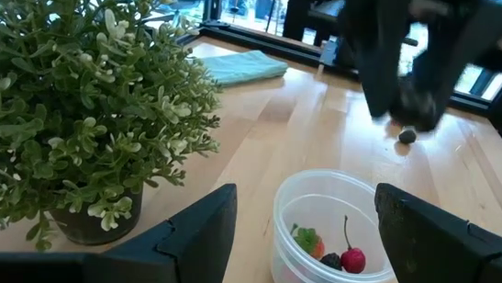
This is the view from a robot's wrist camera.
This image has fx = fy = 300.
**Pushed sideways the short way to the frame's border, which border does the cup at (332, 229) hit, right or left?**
right

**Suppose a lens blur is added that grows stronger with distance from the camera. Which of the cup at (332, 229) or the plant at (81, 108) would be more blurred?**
the cup

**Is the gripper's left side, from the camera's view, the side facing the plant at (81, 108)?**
yes

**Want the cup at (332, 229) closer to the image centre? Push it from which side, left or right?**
right

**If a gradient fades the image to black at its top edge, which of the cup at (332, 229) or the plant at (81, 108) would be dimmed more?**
the plant

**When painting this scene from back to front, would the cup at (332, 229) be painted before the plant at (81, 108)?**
yes

